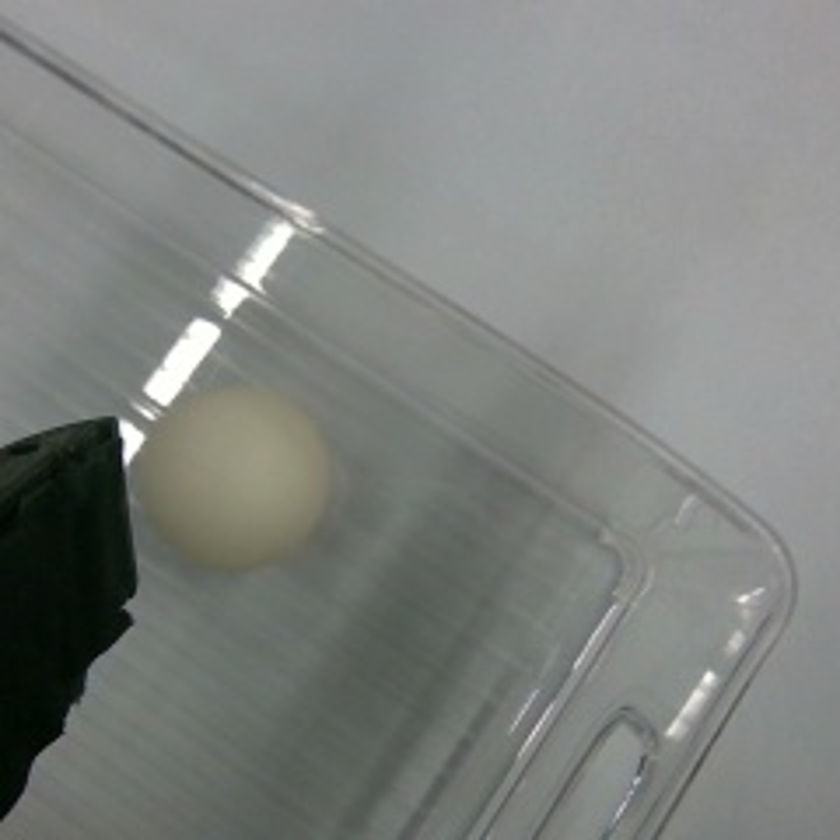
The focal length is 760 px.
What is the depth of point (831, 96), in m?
0.21
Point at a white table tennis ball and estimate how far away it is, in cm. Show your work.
Position in the image: (236, 463)
Opposite edges: (170, 410), (301, 541)
Size in the image = √((301 − 170)² + (541 − 410)²) = 185 px
Actual size ≈ 4.7 cm
Distance = focal length × actual size ÷ size in the image = 760 × 4.7 ÷ 185 = 19.3 cm
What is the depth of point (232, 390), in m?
0.19
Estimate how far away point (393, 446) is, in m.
0.19
